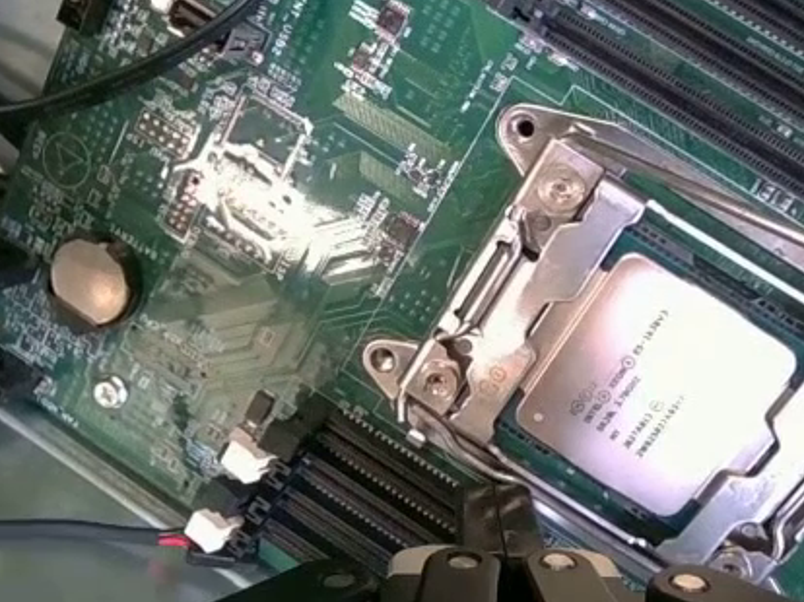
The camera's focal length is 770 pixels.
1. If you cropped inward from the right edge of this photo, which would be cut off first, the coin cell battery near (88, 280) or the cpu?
The cpu
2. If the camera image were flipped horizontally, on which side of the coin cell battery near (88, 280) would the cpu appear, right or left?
Left
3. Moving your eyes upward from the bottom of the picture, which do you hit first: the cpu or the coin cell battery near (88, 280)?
The cpu
